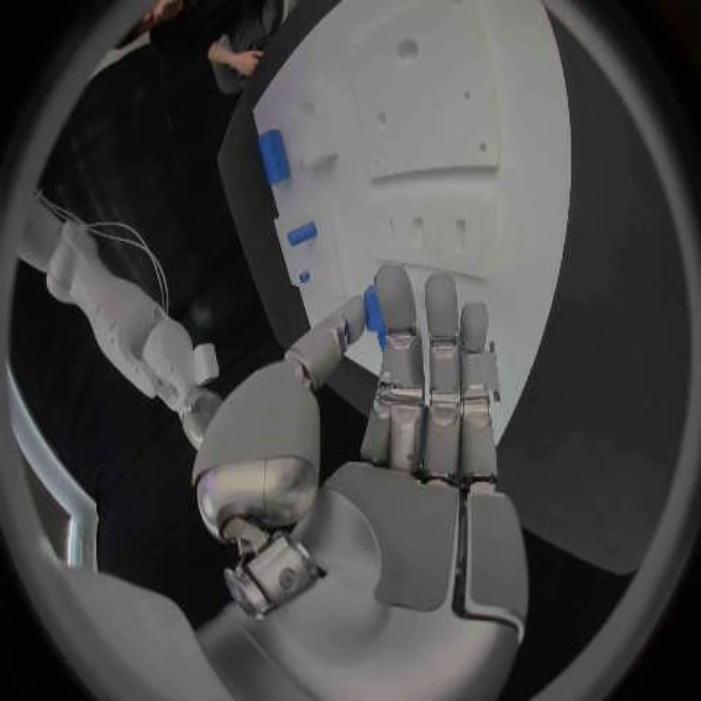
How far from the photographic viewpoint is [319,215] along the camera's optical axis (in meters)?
0.222

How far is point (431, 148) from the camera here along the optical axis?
0.104 meters

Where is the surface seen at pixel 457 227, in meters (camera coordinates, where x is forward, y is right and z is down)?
(0.121, 0.075, -0.070)

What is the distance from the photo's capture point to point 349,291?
257 millimetres

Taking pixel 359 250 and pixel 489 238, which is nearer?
pixel 489 238

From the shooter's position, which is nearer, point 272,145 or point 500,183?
point 500,183

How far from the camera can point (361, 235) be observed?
19.6 centimetres

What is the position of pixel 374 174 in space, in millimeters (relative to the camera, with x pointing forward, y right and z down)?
(144, 18, -118)

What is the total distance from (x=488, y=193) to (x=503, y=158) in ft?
0.074

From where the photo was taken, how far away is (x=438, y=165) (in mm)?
107

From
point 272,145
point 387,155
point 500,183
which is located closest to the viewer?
point 500,183

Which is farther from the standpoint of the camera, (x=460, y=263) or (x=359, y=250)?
(x=359, y=250)

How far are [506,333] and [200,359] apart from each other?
1.133ft

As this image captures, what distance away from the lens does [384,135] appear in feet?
0.393

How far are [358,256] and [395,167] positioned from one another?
0.095 meters

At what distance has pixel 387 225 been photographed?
0.165 meters

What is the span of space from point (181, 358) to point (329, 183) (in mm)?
252

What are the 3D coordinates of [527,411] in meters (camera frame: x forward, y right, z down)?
(0.152, 0.177, 0.051)

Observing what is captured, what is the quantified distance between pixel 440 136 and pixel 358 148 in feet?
0.263

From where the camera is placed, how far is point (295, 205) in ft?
0.819

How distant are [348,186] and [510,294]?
168 mm

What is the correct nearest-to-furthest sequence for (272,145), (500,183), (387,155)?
(500,183) → (387,155) → (272,145)

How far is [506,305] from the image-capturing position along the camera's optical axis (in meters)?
0.127
